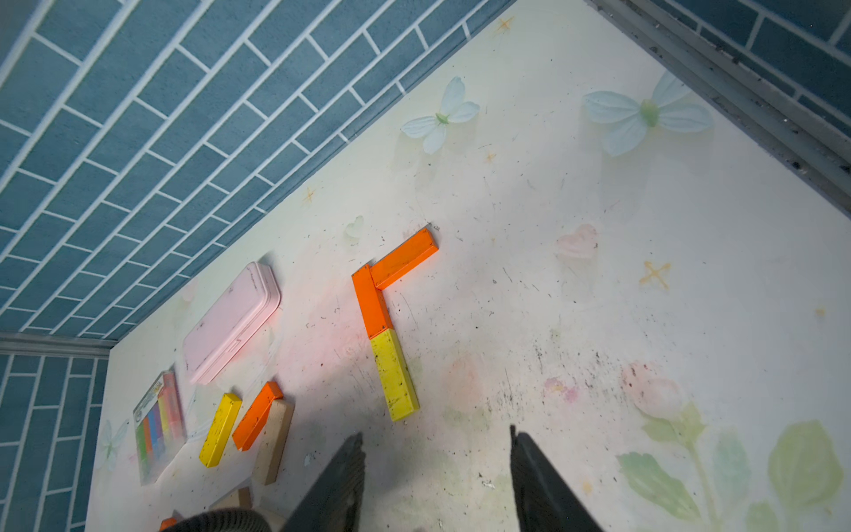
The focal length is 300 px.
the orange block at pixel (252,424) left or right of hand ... Left
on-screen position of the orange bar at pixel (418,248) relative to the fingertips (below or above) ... Above
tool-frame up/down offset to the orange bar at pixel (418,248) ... 2 inches down
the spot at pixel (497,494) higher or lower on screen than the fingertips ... Lower
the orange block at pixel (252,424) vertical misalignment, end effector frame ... 11 inches down
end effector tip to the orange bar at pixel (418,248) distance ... 11 inches
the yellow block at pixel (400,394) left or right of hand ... Left
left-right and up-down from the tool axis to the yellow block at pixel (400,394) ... 1 inch to the left and 6 inches down
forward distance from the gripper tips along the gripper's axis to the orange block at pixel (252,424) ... 9 inches
